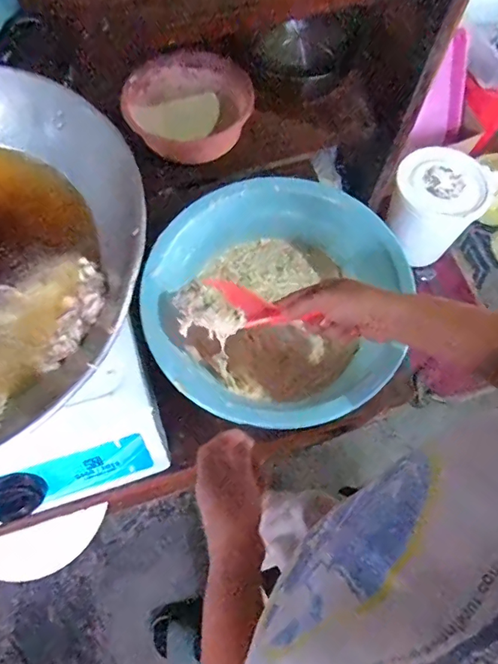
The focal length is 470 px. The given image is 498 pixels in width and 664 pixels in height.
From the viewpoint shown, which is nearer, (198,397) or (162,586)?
(198,397)

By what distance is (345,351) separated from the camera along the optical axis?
21.22 inches

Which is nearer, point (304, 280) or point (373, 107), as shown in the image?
point (304, 280)

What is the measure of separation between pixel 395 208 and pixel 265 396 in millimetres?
958

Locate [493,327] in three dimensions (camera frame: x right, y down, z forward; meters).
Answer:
(0.207, -0.004, 0.395)

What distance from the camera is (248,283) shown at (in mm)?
598

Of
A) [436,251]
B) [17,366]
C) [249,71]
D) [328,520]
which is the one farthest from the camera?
[436,251]

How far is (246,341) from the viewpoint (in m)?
0.557

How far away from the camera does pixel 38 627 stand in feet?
3.552

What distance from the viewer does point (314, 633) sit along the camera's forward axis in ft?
0.699

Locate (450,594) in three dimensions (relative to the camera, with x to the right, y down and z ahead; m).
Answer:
(0.081, 0.106, 0.189)

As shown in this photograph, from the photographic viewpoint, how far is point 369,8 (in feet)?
2.865

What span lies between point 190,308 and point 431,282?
1.089 metres

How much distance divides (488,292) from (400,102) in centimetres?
72.3

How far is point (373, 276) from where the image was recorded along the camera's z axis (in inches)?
22.13

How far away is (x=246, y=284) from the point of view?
0.597 m

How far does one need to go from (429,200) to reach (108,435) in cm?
104.7

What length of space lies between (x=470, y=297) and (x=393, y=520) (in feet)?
4.284

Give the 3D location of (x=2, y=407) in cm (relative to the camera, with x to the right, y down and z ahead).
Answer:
(-19.5, 6.0, 37.1)

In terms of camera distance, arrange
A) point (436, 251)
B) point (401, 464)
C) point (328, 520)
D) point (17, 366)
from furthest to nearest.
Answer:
point (436, 251)
point (17, 366)
point (328, 520)
point (401, 464)

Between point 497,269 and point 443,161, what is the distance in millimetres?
409

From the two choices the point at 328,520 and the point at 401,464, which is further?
the point at 328,520

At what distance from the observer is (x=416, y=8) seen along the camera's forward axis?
799 mm
